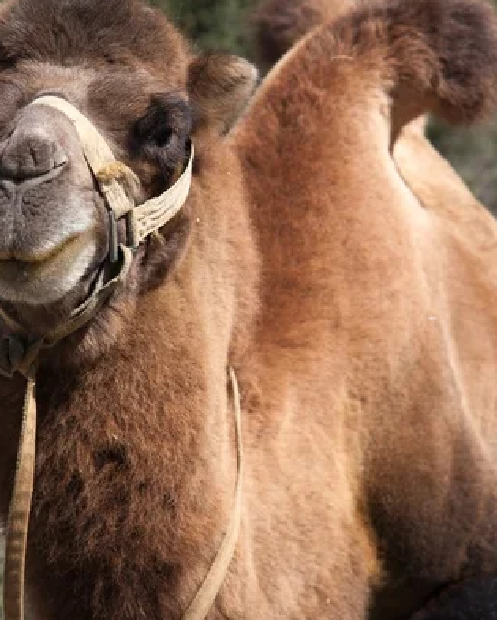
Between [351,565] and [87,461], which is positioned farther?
[351,565]

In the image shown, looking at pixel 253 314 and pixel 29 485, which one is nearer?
pixel 29 485

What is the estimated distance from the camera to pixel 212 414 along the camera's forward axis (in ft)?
21.1

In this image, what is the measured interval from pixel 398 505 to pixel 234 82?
1.50 m

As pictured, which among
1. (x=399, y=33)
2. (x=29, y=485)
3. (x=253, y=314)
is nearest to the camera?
(x=29, y=485)

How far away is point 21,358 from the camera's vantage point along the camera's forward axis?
19.6 feet

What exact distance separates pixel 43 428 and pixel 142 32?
32.3 inches

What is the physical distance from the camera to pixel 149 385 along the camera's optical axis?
6.19 meters

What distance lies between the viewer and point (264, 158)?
807 centimetres

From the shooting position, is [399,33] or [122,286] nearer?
[122,286]

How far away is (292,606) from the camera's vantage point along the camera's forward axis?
692 centimetres

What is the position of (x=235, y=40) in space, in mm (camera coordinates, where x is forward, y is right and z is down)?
(24489, -94, -1997)

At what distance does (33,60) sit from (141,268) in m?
0.45

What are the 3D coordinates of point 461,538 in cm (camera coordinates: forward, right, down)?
(800, 52, 55)

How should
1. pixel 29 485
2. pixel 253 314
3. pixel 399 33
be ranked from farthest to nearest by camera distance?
pixel 399 33, pixel 253 314, pixel 29 485

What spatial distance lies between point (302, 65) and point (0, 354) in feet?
8.98

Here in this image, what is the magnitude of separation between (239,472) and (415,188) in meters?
2.93

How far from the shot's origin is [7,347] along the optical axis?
237 inches

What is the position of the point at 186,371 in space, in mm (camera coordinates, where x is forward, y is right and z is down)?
(6322, -118, 118)

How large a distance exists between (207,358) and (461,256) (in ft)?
9.32

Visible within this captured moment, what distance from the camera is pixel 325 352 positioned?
24.9ft

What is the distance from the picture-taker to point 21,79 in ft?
19.9

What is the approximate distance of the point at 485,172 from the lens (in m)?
24.8
